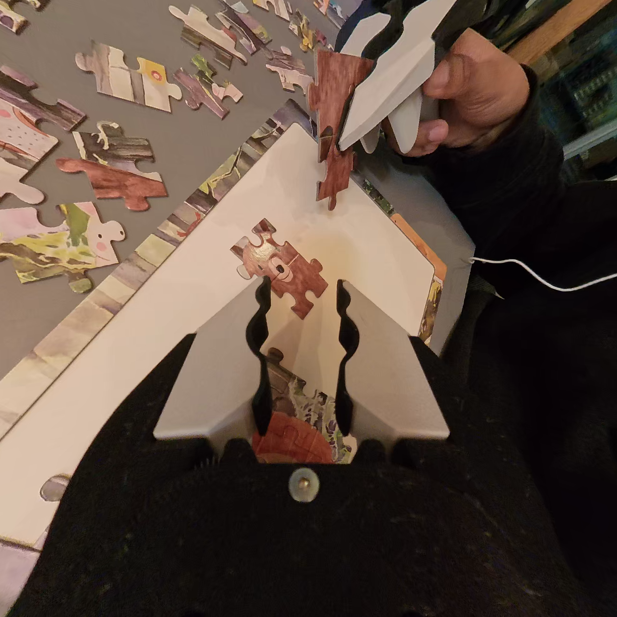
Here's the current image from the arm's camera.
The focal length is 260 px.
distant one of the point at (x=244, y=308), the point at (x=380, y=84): The point at (x=380, y=84)
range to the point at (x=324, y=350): 175 millimeters
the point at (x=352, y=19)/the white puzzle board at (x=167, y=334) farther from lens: The point at (x=352, y=19)
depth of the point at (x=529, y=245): 297 millimeters
